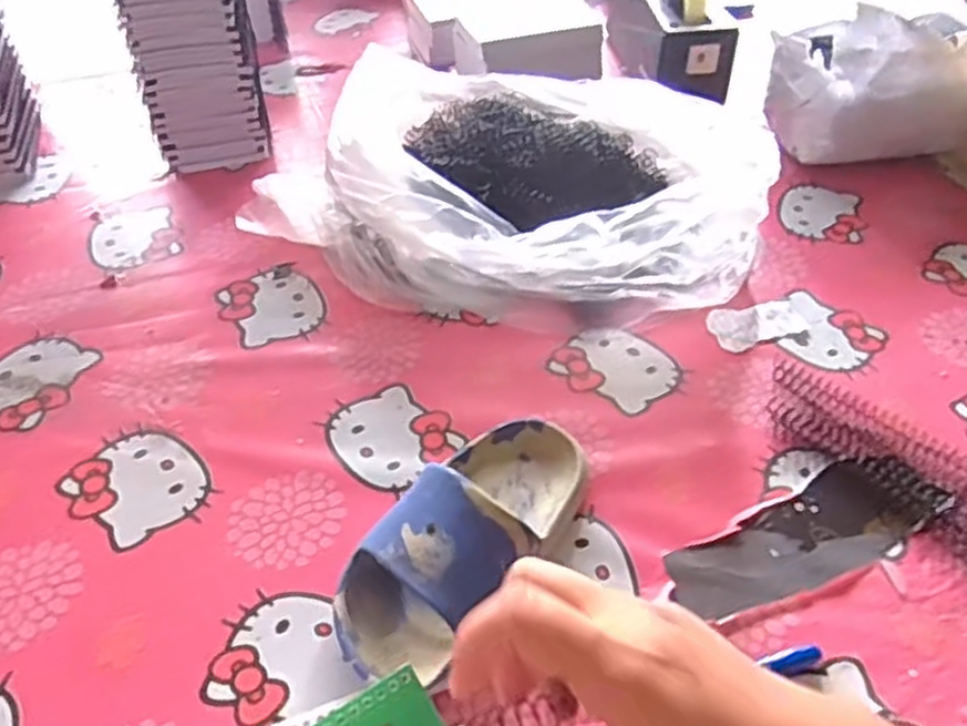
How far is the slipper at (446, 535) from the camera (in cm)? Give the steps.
Edges: (561, 428), (351, 665)
Physical size across the view ≈ 17.3 cm
Size in pixels = √((561 - 351)² + (665 - 428)²) = 317 px
Focal length ≈ 830 px
Distance = focal length · physical size / size in pixels = 830 · 17.3 / 317 = 45.3 cm
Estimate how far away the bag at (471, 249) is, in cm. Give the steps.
Edges: (252, 185), (758, 253)
Physical size across the view ≈ 41.7 cm
Size in pixels = √((758 - 252)² + (253 - 185)²) = 511 px
Distance = focal length · physical size / size in pixels = 830 · 41.7 / 511 = 67.7 cm
